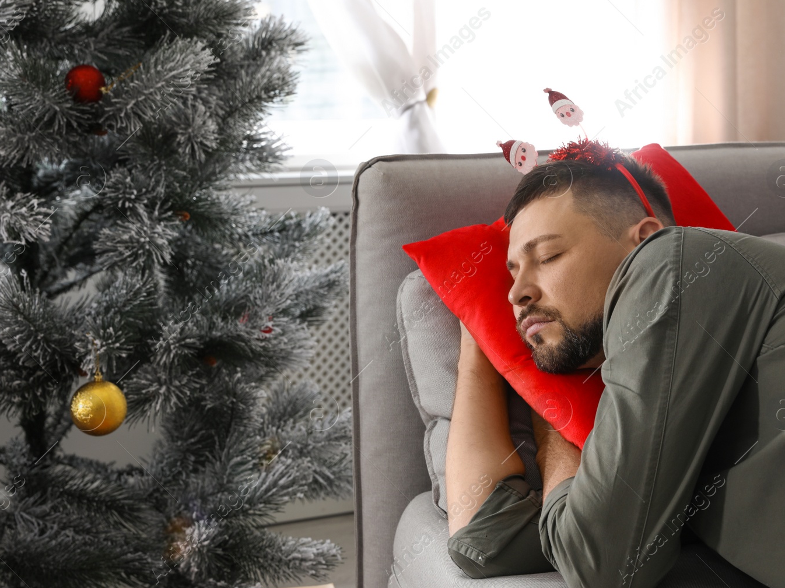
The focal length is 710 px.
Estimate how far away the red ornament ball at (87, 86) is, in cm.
114.6
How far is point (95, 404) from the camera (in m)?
1.117
